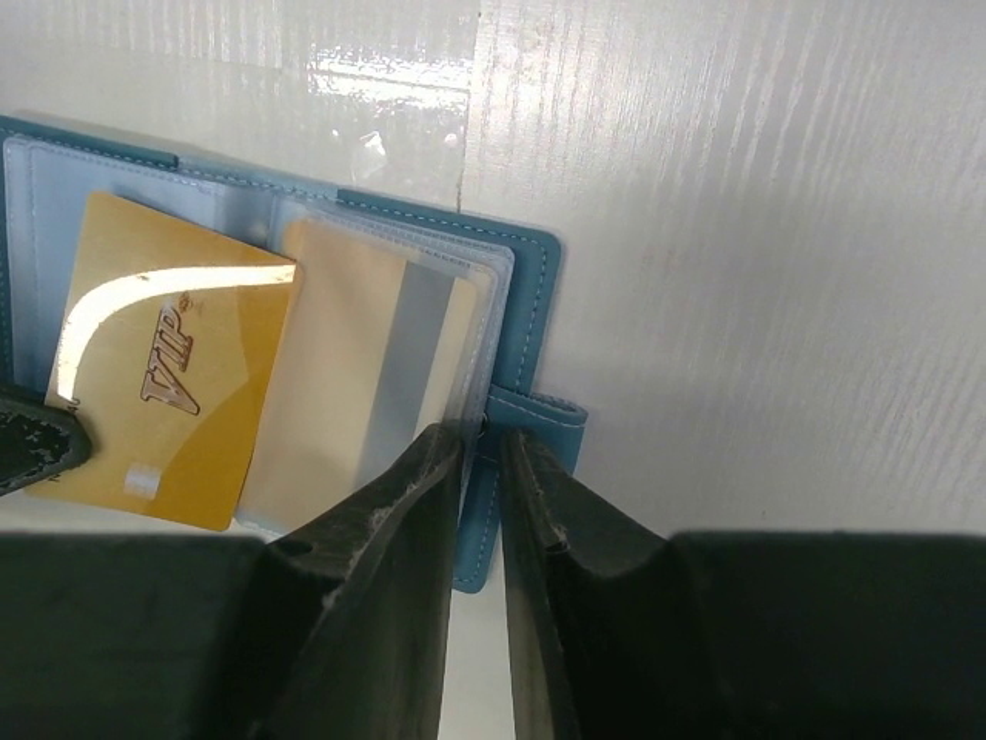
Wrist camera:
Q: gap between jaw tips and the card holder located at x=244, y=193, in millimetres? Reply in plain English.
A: Right now, the card holder located at x=244, y=193 is 86 millimetres from the gripper tips.
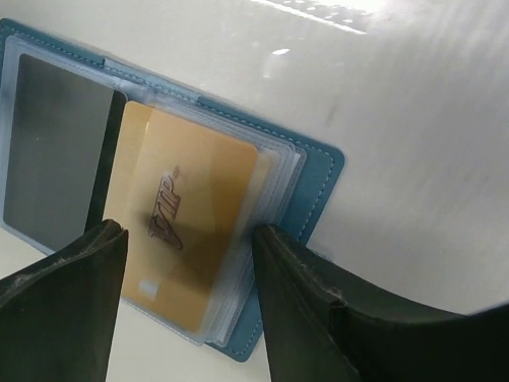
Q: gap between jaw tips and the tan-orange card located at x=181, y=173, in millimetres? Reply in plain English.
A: Right now, the tan-orange card located at x=181, y=173 is 23 millimetres from the gripper tips.
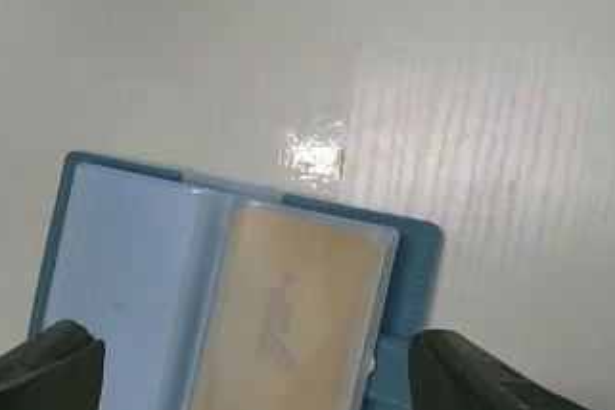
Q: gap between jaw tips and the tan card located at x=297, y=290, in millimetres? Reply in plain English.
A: Right now, the tan card located at x=297, y=290 is 114 millimetres from the gripper tips.
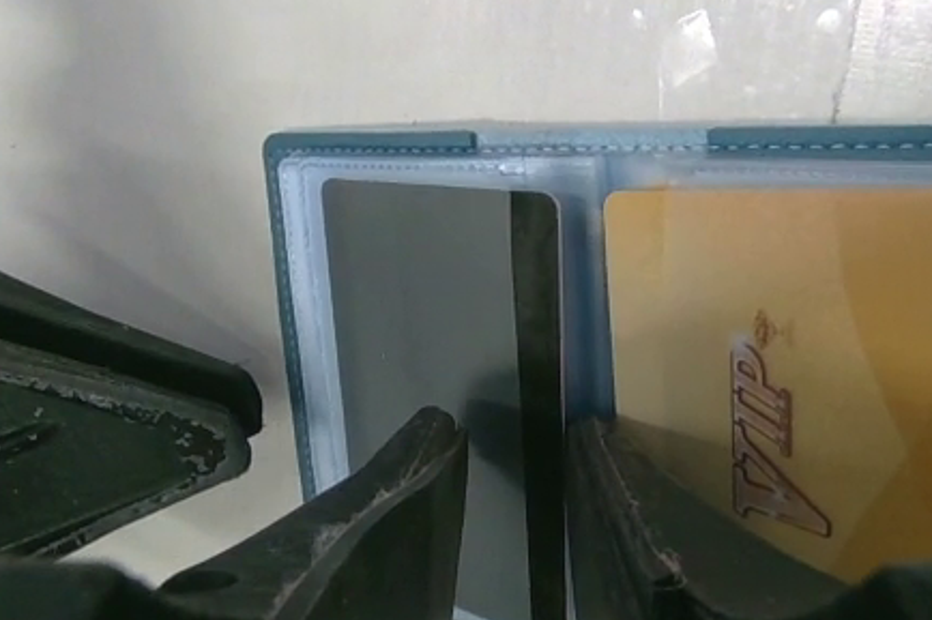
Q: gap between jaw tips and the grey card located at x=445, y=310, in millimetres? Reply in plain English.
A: Right now, the grey card located at x=445, y=310 is 26 millimetres from the gripper tips.
